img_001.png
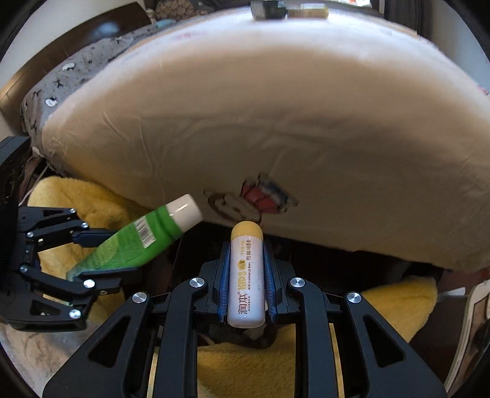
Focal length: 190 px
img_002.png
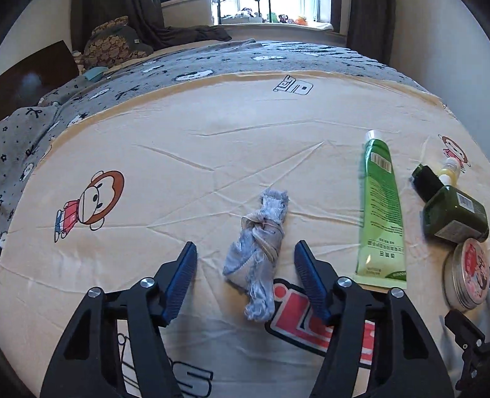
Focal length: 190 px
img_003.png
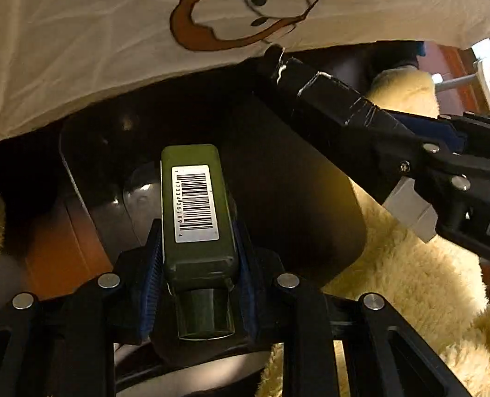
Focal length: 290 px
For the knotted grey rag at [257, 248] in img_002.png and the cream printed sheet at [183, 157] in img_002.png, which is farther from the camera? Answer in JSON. {"value": "cream printed sheet"}
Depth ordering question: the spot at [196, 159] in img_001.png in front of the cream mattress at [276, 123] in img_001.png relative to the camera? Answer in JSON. {"value": false}
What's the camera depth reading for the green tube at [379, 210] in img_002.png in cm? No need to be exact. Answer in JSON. {"value_cm": 12}
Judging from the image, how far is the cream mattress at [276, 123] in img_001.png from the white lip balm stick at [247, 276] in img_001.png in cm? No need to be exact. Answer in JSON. {"value_cm": 10}
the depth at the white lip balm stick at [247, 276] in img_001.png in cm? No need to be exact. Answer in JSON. {"value_cm": 9}
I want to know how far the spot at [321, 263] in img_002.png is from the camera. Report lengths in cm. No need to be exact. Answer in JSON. {"value_cm": 9}
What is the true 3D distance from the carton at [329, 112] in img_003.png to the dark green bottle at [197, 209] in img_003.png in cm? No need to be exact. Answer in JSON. {"value_cm": 8}
